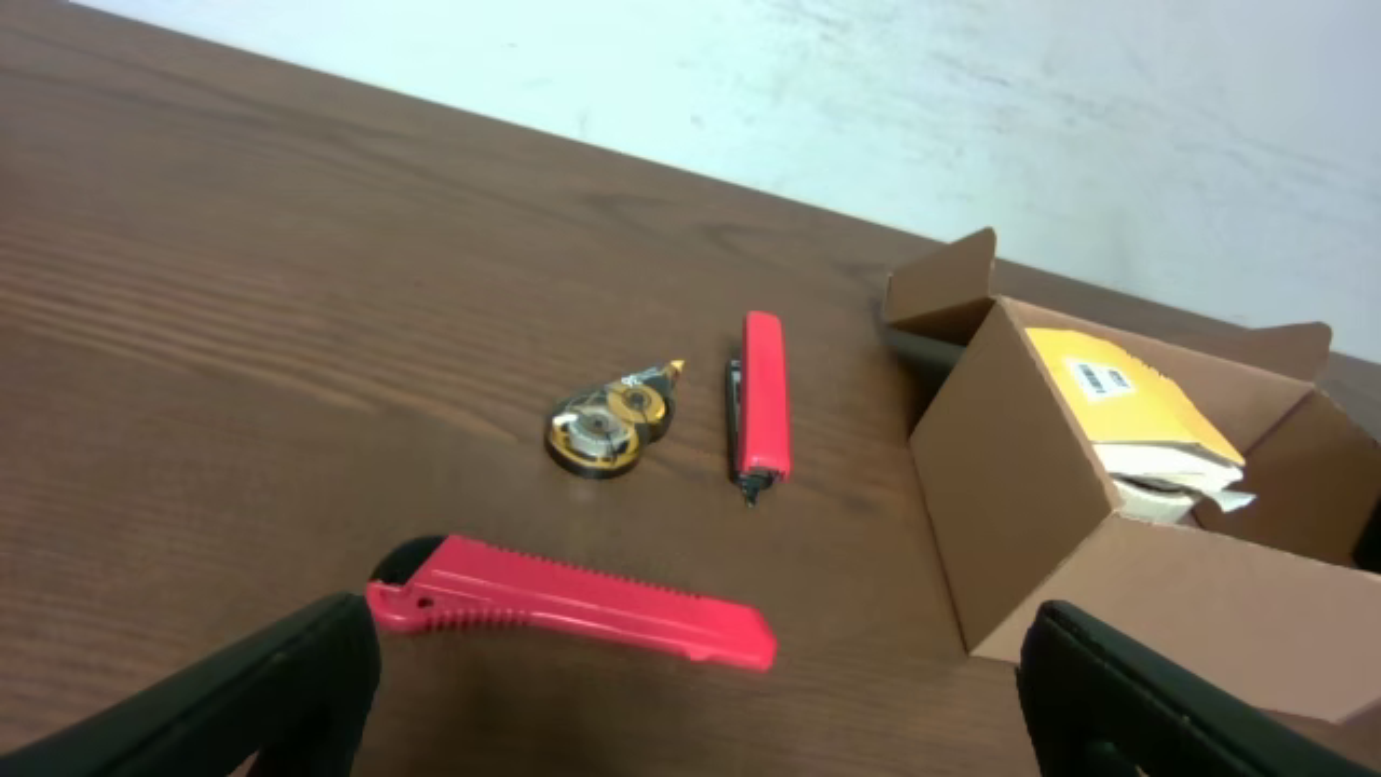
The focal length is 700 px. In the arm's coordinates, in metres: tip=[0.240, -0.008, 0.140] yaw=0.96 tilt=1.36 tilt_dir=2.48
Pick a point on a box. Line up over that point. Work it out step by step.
Box: at (1239, 594)
Where the gripper would land: below the picture
Offset right in the picture ≈ 0.235 m
Offset up in the picture ≈ 0.104 m
Picture right, in the arm's axes = (cos(yaw), sin(yaw)) = (cos(0.96), sin(0.96)) = (0.574, 0.819)
Picture up, in the arm's axes = (-sin(yaw), cos(yaw)) = (-0.819, 0.574)
Move = offset right · picture right + offset up · picture up = 0.235 · (0.574, 0.819) + 0.104 · (-0.819, 0.574) = (0.050, 0.252) m
Target = tip + move = (0.240, -0.008) + (0.050, 0.252) = (0.290, 0.244) m
Length of the move = √(0.050² + 0.252²) = 0.257 m
Already lined up (within 0.02 m)? 0.257 ≥ 0.02, so no
